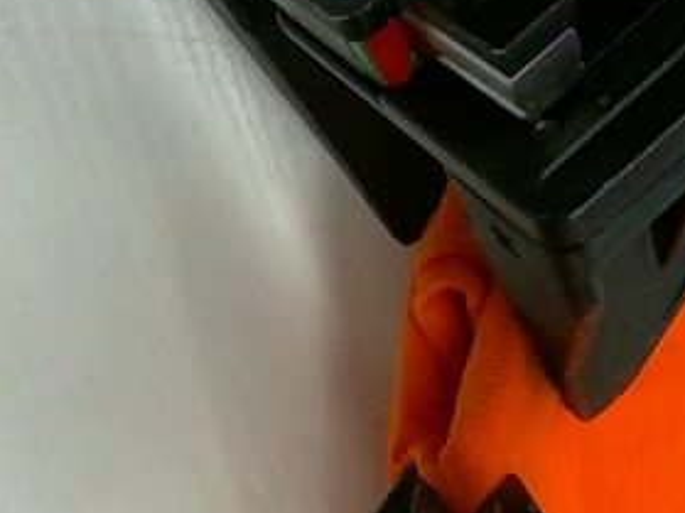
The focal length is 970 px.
<question>Estimate how far from the lens the surface at [104, 288] is. No need to be exact.</question>
<answer>0.20 meters</answer>
<question>Compare the surface at [386, 55] with the surface at [40, 349]: which one is closer to the camera?</question>
<answer>the surface at [386, 55]</answer>
<question>Can you tell if the surface at [470, 330] is closer to the camera than the surface at [541, 165]?</question>
<answer>no</answer>
<question>Of the two, the surface at [617, 369] and the surface at [6, 425], which one is farther back?</question>
<answer>the surface at [6, 425]</answer>
